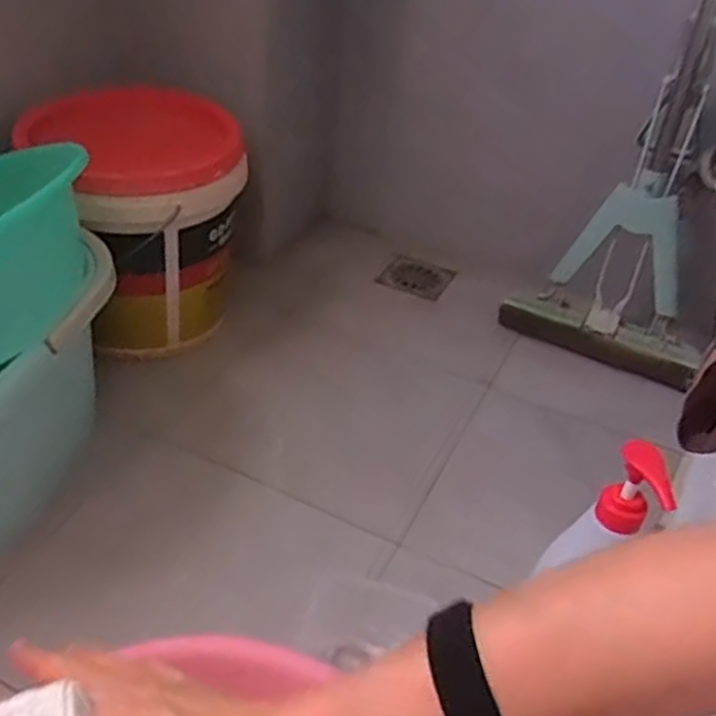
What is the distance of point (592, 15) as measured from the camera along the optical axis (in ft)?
3.332

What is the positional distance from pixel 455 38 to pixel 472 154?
0.216 metres

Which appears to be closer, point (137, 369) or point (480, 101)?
point (137, 369)

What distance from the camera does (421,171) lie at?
1.314 m

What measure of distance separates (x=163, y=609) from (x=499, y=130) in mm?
916

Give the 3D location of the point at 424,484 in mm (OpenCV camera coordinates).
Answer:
(74, 141, 859)

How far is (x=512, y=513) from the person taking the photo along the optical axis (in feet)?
2.774

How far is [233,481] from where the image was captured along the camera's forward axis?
0.824 meters

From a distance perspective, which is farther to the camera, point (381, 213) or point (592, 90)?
point (381, 213)

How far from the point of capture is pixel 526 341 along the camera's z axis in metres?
1.096

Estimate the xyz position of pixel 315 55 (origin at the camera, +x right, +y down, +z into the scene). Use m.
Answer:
(-0.064, -0.455, 1.158)

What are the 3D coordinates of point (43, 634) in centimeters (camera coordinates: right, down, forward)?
(-27.3, 24.1, 66.0)

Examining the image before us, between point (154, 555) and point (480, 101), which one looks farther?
point (480, 101)

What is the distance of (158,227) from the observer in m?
0.828

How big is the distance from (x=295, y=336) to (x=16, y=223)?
43.6 centimetres

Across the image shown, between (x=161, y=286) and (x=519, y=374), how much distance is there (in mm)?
485

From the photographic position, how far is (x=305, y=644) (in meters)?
0.680

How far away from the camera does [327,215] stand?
1.309 metres

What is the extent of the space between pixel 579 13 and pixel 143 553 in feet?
2.839

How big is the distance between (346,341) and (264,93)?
0.411m

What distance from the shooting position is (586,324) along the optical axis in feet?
3.545

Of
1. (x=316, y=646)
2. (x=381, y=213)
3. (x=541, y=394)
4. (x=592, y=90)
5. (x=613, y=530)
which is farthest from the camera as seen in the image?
(x=381, y=213)

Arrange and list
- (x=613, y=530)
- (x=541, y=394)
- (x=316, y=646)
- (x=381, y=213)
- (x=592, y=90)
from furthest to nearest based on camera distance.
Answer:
(x=381, y=213) → (x=592, y=90) → (x=541, y=394) → (x=316, y=646) → (x=613, y=530)
